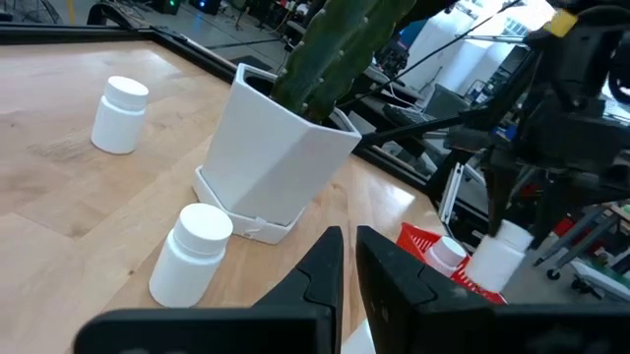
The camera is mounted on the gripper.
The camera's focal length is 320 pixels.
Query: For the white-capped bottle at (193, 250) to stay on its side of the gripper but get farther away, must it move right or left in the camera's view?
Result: Left.
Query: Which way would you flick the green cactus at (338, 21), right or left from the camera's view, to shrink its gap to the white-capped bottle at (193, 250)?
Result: Left.
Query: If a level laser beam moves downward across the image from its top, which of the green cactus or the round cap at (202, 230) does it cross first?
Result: The green cactus.
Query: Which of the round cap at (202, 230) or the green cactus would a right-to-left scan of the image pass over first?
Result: The green cactus.
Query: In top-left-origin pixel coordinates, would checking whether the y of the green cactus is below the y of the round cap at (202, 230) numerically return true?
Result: Yes.
